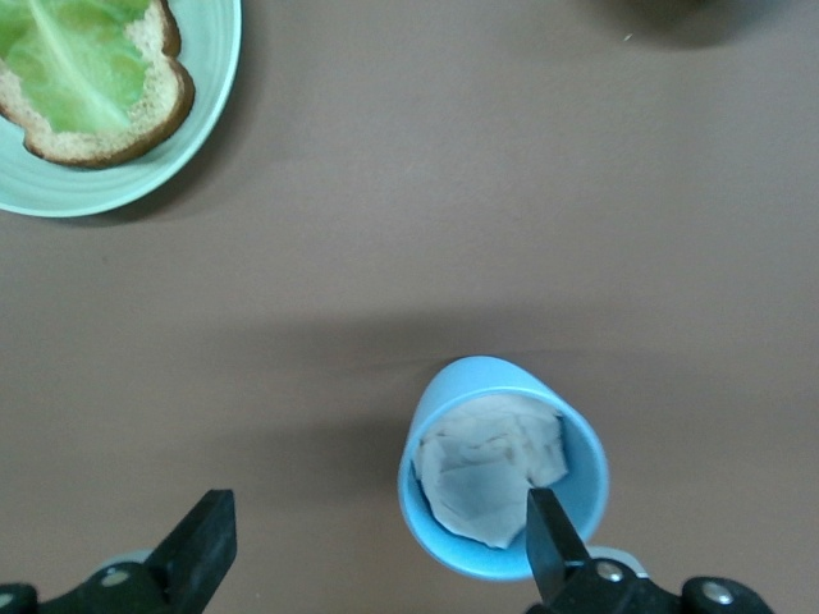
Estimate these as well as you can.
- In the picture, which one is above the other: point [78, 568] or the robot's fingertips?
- the robot's fingertips
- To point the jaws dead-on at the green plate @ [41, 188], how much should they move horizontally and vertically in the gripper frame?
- left: 18.9 centimeters, up: 11.9 centimeters
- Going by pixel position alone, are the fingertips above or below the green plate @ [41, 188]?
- below
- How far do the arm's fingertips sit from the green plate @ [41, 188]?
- about 24.9 centimeters
